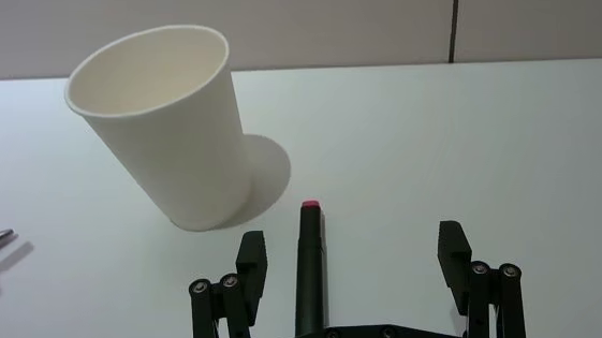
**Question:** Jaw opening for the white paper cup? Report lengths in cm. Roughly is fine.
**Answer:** 8 cm

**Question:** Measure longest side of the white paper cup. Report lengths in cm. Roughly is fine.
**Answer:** 13 cm

